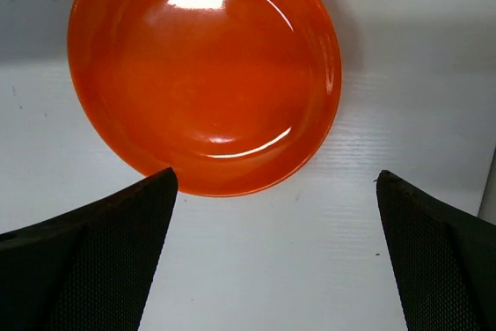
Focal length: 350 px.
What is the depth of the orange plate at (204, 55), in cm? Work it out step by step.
True span ≈ 15.6 cm
Opposite edges: (69, 60), (339, 60)
Apparent span = 339 - 69 = 270 px
Distance = focal length · true span / apparent span = 350 · 15.6 / 270 = 20.2 cm
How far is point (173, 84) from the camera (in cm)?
20.9
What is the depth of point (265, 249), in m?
0.262
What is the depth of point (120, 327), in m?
0.099
